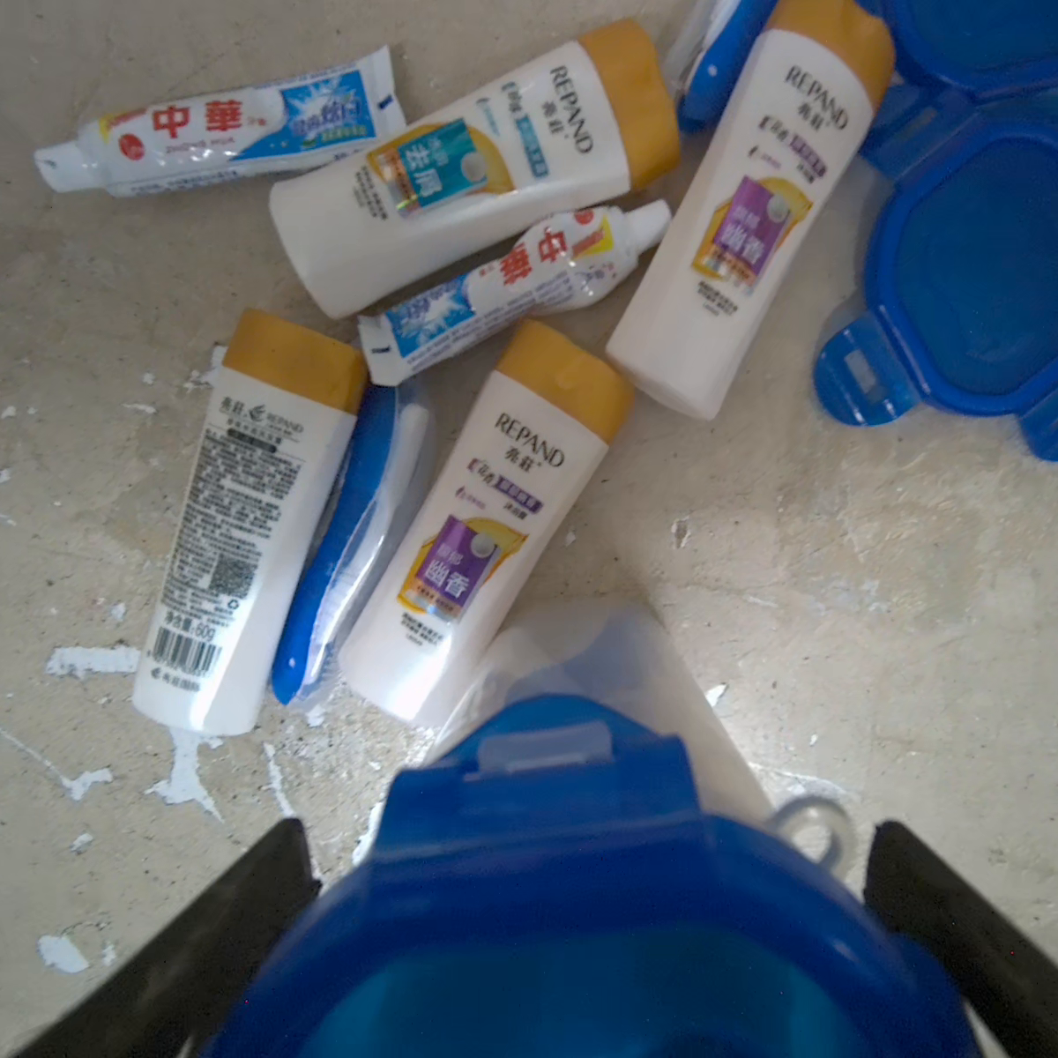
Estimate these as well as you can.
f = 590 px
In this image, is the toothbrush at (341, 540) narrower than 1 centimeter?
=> no
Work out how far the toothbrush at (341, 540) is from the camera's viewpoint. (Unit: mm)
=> 186 millimeters
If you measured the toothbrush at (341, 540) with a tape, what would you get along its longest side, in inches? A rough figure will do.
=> 4 inches
